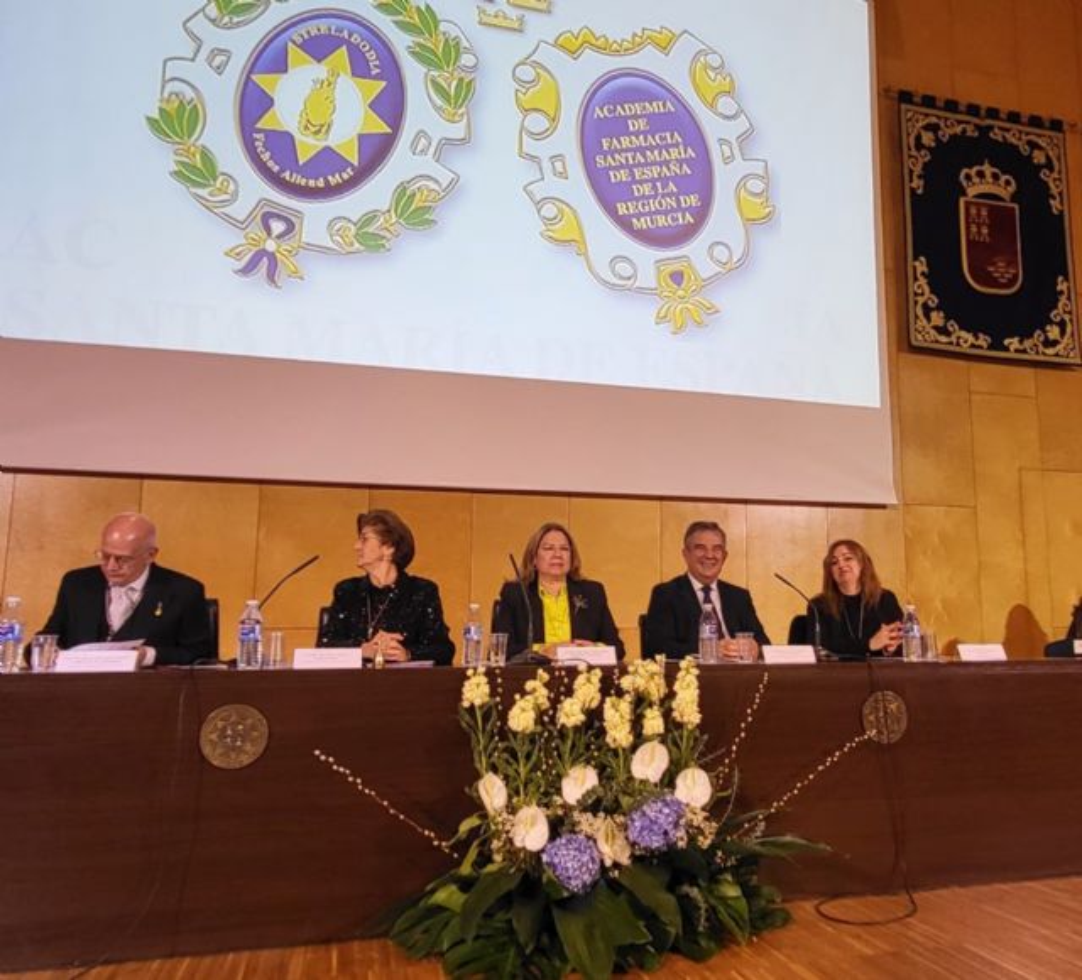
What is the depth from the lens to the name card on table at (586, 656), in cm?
205.9
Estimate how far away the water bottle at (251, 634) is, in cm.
203.1
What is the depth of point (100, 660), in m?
1.68
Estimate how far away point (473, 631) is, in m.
2.13
